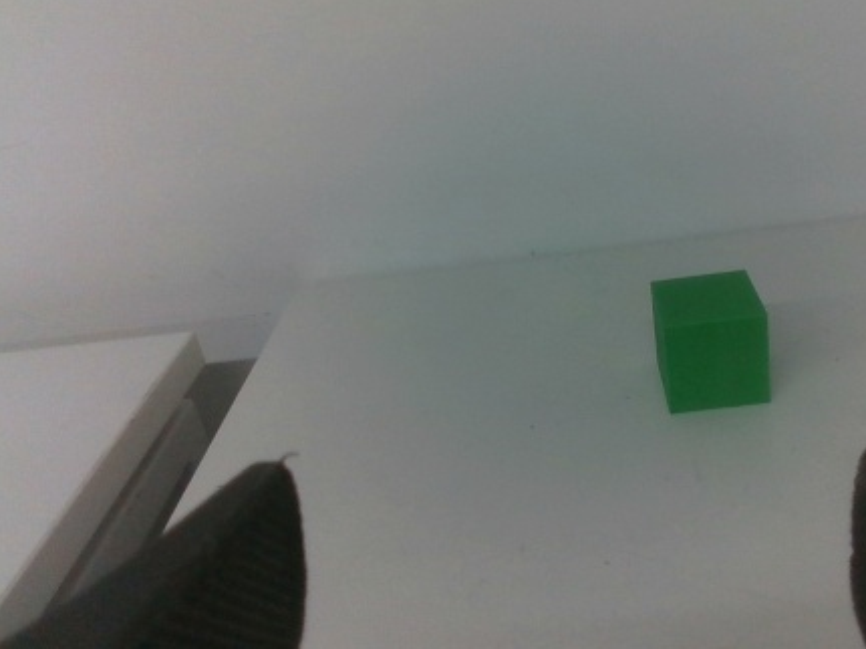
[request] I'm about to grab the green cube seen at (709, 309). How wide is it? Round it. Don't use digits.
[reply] five centimetres
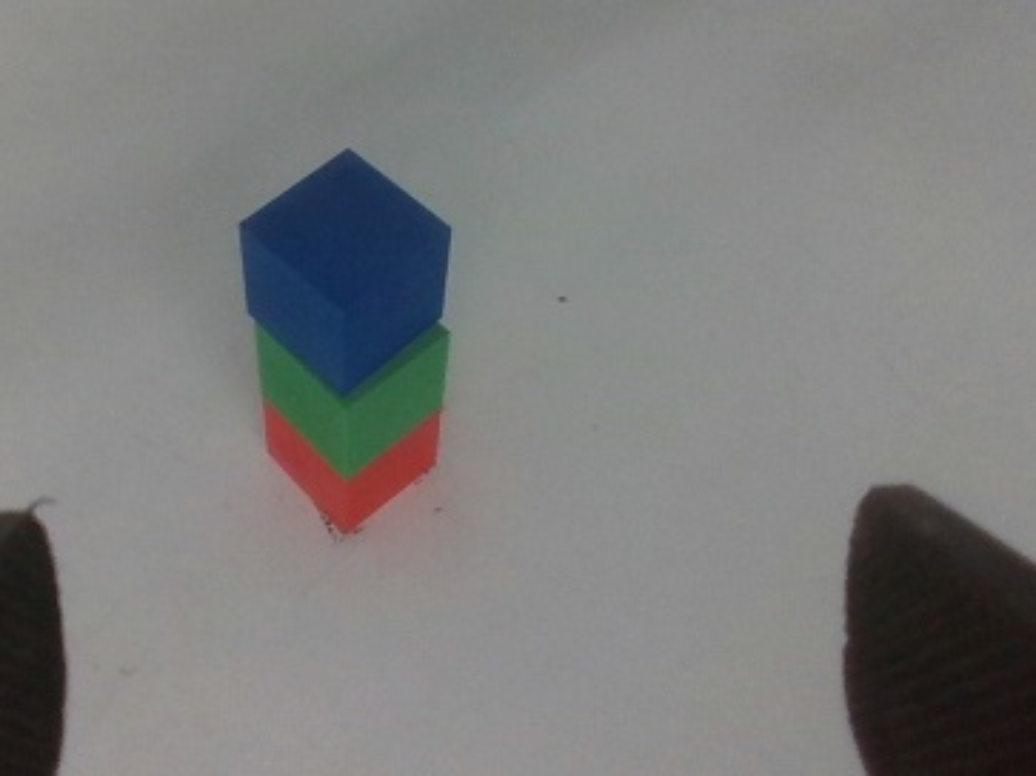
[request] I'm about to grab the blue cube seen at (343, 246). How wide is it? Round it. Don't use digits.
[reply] seven centimetres
